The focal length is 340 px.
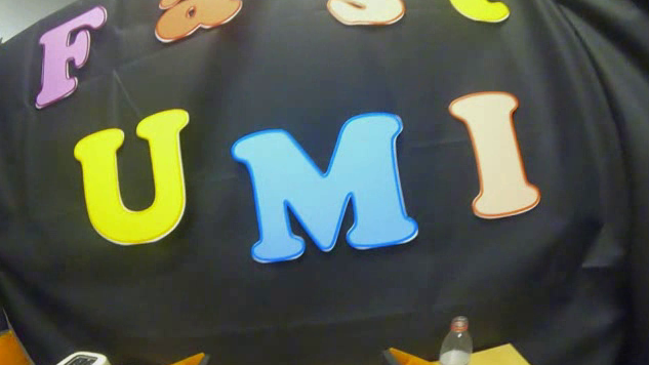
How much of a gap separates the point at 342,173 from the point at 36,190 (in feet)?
2.708

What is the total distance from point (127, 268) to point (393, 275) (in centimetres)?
61.0

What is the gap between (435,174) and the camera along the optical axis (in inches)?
25.13

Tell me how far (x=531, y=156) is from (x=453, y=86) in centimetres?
24.0

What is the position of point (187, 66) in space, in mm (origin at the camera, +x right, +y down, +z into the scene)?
(-294, -304, 650)

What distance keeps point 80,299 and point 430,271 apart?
887mm

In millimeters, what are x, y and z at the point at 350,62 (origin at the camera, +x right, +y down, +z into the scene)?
(57, -283, 641)

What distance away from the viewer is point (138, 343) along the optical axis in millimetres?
659

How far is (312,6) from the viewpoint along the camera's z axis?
2.112ft

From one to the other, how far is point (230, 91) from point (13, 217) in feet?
2.489

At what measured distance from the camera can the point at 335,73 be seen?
64.2 cm

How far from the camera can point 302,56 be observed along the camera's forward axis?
2.110 ft

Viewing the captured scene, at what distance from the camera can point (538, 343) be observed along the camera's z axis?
0.628 m

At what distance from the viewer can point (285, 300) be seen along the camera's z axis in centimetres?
65.3

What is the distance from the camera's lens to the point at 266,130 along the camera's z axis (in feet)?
2.118

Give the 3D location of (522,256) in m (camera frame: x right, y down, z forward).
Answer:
(0.448, 0.170, 0.627)

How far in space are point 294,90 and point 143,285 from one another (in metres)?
0.606

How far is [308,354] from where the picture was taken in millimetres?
657

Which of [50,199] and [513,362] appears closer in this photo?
[513,362]

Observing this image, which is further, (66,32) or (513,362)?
(66,32)
